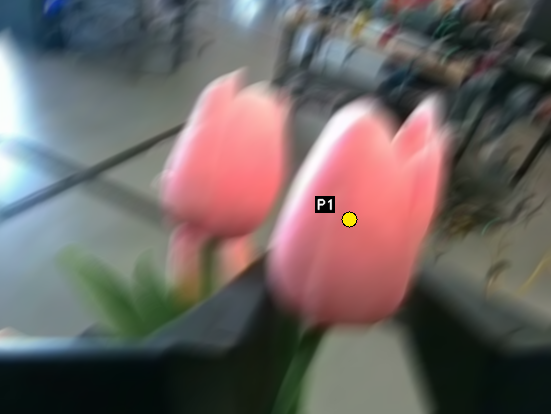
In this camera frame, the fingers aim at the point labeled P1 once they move up.
